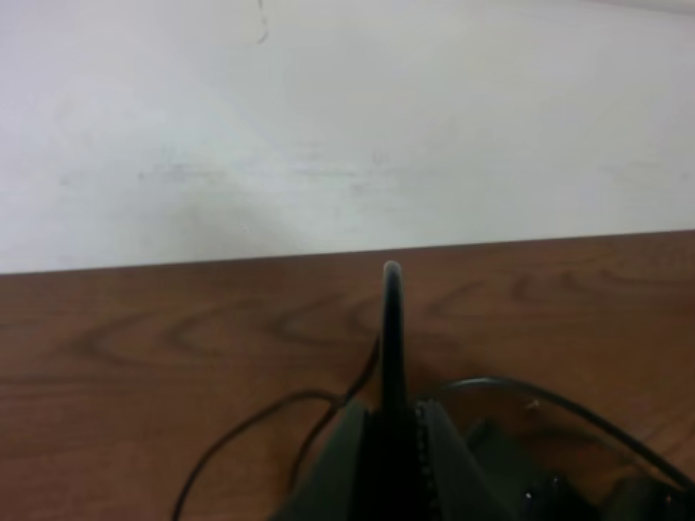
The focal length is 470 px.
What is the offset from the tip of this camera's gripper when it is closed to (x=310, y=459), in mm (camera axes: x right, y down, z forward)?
(-45, 166, 382)

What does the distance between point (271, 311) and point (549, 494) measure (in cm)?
39.0

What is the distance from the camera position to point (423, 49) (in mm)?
428

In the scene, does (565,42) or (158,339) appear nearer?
(565,42)

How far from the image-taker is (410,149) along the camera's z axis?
0.523 m

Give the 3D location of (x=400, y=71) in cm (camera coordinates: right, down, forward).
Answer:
(5.1, -17.9, 44.2)

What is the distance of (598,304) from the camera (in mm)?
653

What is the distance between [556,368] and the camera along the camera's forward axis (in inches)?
22.67

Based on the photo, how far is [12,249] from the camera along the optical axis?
1.767 feet

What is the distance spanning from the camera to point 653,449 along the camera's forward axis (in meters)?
0.522

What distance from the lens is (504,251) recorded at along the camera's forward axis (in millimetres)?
692

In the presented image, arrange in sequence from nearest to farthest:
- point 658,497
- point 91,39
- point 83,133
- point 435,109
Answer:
point 658,497
point 91,39
point 83,133
point 435,109

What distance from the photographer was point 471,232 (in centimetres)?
66.8

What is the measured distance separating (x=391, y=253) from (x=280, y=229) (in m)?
0.163

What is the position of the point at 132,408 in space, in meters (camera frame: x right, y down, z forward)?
(-0.212, 0.147, 0.489)

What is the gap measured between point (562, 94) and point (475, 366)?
0.331 meters

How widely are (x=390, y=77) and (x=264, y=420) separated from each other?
36.6cm

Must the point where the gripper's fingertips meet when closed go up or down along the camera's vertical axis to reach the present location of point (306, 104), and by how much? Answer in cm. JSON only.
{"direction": "up", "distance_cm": 18.3}

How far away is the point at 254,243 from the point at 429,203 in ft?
0.746

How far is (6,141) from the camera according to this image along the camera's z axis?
0.436 metres

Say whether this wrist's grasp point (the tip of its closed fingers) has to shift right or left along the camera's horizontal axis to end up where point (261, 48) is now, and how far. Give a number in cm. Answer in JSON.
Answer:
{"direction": "left", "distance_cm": 8.0}

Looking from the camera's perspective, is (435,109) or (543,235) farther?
(543,235)

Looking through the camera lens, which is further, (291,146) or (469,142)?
(469,142)

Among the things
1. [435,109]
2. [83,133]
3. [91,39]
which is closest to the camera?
[91,39]

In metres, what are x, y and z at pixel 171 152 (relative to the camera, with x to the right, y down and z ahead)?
(-0.169, -0.105, 0.475)

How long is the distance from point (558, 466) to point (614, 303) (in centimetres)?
28.1

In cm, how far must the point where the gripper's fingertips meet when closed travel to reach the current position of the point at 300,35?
38.1
